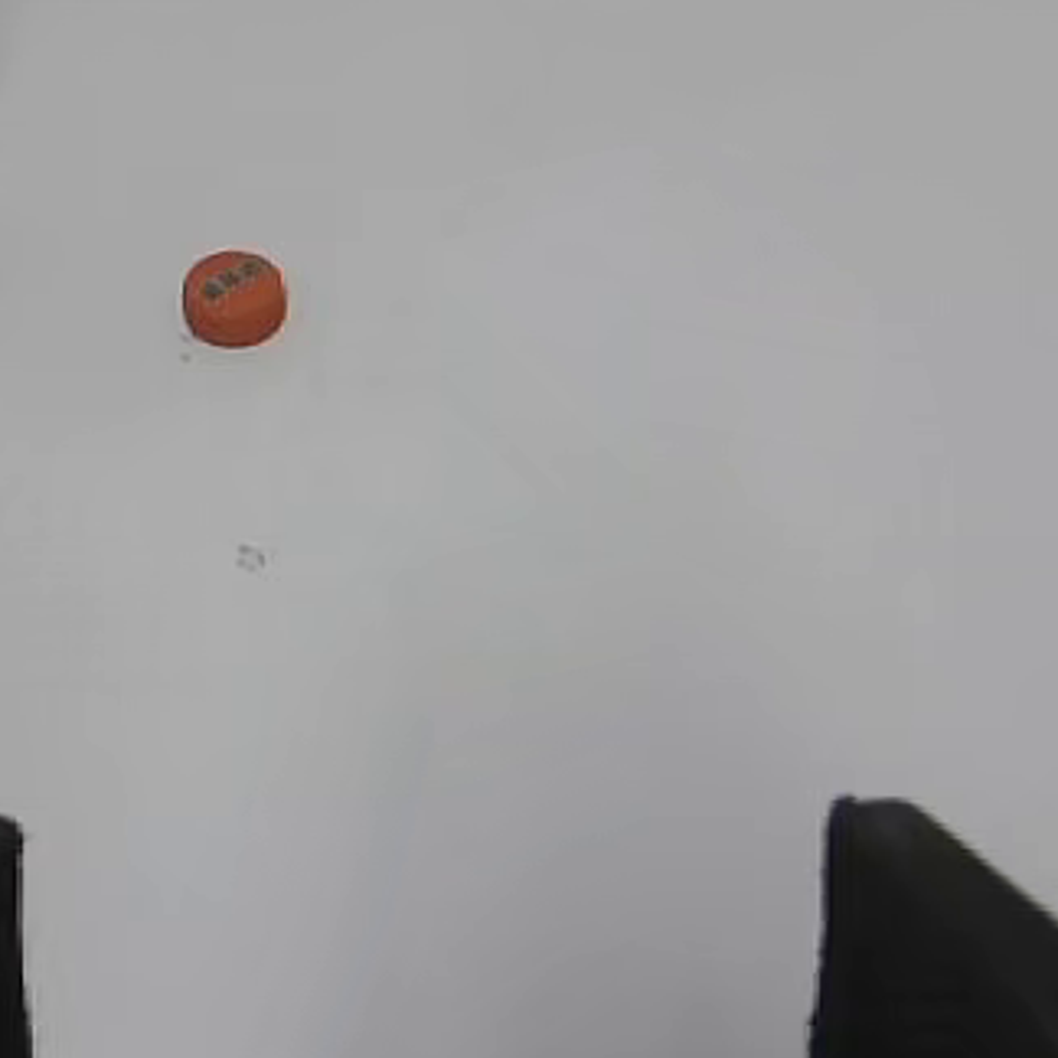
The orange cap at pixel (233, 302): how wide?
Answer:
2.8 centimeters
